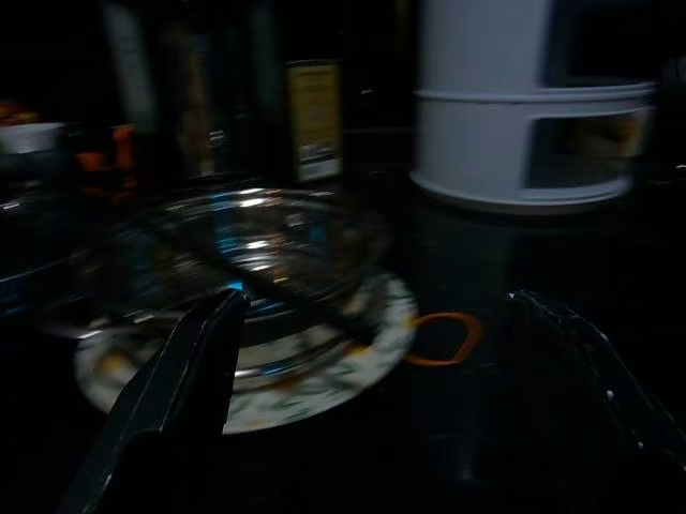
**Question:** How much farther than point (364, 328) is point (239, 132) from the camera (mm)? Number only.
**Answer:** 201

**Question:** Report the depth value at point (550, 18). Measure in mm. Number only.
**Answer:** 366

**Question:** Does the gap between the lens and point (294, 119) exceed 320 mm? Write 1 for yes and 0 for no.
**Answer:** 1

